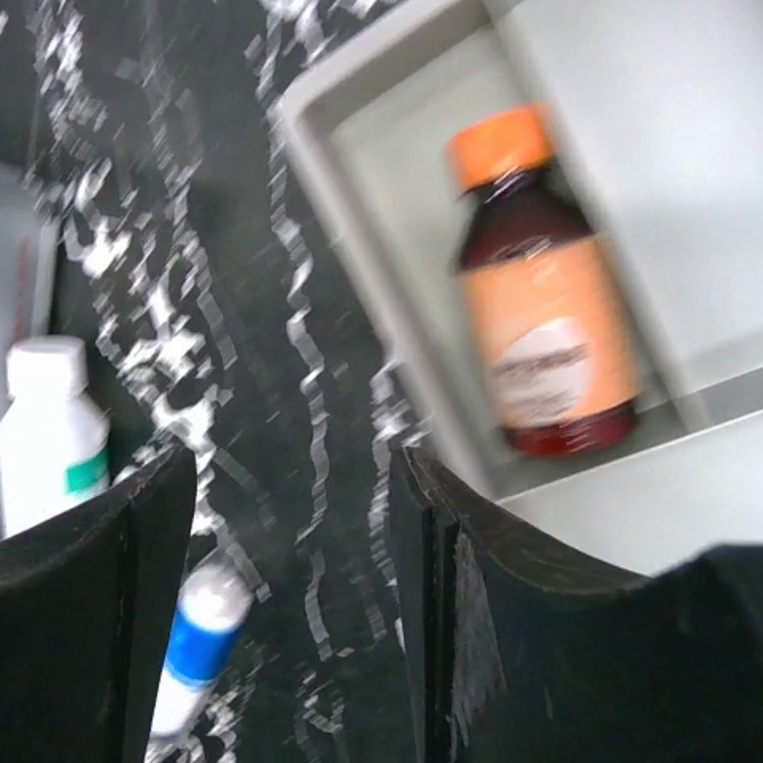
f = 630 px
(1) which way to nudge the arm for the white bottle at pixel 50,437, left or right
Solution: Left.
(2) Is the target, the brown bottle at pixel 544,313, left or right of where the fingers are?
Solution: For the brown bottle at pixel 544,313, it's right.
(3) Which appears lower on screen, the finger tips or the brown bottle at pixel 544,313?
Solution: In the photo, the finger tips appear lower than the brown bottle at pixel 544,313.
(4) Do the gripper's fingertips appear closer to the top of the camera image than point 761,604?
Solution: Yes.
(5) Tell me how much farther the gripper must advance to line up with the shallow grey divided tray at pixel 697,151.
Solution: 0.092 m forward.
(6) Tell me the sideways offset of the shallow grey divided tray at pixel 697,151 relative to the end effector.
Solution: Around 0.123 m to the right.
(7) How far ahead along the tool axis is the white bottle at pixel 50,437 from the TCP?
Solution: Roughly 0.069 m ahead of the tips.
